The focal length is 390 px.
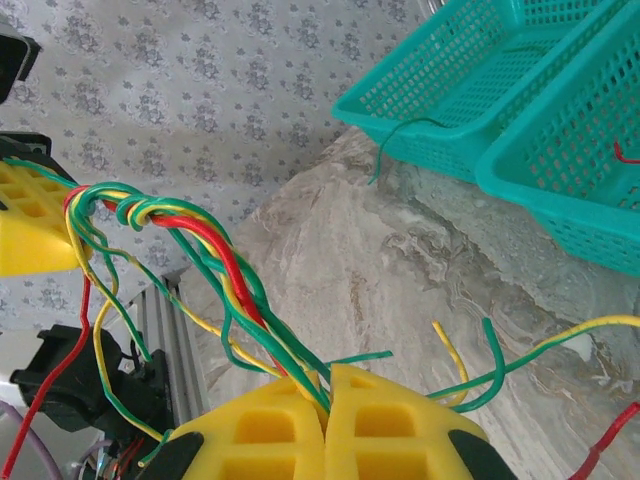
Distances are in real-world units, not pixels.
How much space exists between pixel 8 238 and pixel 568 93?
37.1 cm

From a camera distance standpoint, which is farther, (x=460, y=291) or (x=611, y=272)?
(x=460, y=291)

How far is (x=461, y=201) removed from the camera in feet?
1.397

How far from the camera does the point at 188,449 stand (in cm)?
5.9

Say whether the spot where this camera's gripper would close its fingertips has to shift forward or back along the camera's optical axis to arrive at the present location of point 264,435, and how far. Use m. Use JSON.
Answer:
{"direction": "back", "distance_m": 0.020}

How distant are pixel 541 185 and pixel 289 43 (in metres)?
0.518

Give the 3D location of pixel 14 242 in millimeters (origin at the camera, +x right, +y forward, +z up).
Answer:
(-141, 178, -1)

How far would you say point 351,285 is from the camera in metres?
0.435

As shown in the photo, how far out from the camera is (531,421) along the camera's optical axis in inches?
10.02

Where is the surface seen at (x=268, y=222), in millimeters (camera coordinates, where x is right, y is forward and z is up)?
(-86, 638, 29)

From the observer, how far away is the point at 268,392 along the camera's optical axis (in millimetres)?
79

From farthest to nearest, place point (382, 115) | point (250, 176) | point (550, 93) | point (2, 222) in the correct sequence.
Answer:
point (250, 176) → point (382, 115) → point (550, 93) → point (2, 222)

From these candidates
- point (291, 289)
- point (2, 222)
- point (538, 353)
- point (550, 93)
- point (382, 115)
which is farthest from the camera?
point (382, 115)

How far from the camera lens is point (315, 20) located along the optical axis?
668mm

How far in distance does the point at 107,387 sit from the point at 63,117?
0.412 m

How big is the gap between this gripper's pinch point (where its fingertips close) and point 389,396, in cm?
2.3

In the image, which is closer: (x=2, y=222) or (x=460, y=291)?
(x=2, y=222)

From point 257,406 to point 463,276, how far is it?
32.1cm

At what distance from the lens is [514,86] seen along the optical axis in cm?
32.7

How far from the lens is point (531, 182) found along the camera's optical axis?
0.300 metres

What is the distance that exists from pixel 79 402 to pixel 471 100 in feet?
1.948

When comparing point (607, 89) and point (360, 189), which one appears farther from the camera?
point (360, 189)

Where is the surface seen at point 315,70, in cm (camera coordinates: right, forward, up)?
(-1.1, 70.1, 30.6)

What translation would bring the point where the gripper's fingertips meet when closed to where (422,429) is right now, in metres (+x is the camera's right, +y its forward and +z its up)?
(0.016, -0.029, 0.004)

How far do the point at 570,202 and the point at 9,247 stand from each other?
0.292 metres

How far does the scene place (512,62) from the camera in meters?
0.549

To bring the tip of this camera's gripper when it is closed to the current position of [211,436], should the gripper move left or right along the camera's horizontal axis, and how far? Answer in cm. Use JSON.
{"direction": "left", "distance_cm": 1.9}
